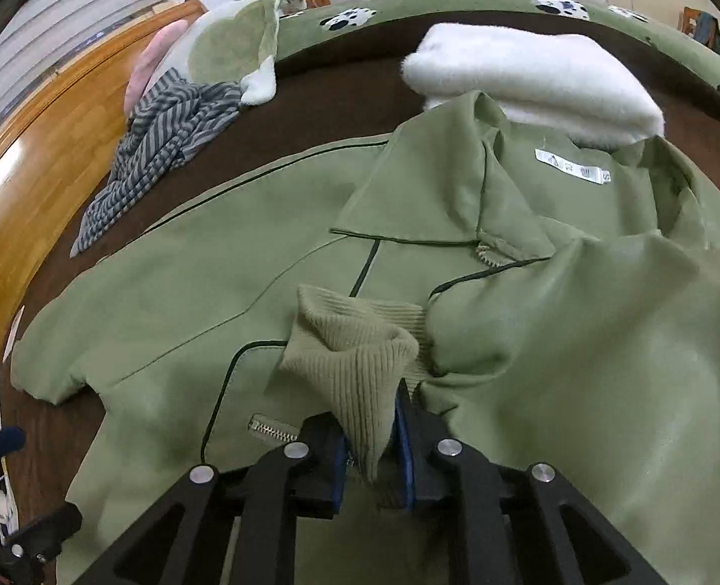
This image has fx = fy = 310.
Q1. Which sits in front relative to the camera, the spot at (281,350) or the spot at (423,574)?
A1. the spot at (423,574)

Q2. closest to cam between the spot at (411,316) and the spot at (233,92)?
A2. the spot at (411,316)

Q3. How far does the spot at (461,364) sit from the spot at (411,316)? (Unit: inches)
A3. approx. 1.2 inches

